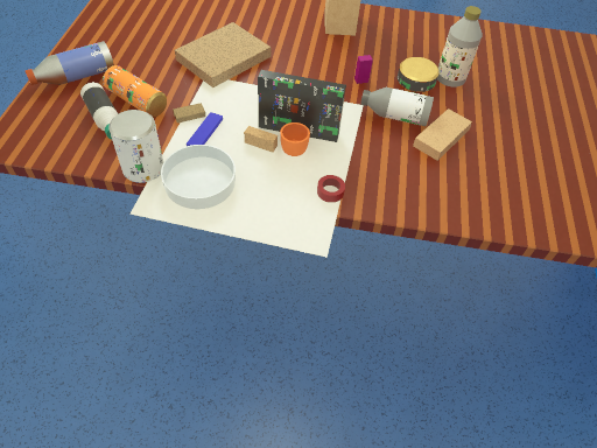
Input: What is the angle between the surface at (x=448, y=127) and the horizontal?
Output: 0 degrees
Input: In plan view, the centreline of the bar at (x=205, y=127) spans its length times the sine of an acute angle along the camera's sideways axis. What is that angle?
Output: 18 degrees
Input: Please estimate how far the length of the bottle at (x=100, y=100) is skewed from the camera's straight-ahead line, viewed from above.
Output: 35 degrees
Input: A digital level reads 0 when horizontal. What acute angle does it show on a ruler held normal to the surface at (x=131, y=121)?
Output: 90 degrees
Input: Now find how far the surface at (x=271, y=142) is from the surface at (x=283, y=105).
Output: 3 in
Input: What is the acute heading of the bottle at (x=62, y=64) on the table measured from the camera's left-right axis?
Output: 31 degrees
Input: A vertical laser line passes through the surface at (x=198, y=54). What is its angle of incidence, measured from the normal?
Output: 0 degrees
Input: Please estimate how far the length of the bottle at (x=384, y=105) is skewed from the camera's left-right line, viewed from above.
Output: 16 degrees
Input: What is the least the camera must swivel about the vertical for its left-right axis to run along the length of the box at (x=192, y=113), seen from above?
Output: 23 degrees
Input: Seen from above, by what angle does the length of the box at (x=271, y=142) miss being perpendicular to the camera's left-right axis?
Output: 71 degrees
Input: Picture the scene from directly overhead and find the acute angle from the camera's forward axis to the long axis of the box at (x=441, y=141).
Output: 38 degrees
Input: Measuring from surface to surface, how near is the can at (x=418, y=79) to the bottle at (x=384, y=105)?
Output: 2 in
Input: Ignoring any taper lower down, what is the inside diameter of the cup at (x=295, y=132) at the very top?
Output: 2 in
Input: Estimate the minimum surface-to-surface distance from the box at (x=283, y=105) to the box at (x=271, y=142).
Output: 1 in
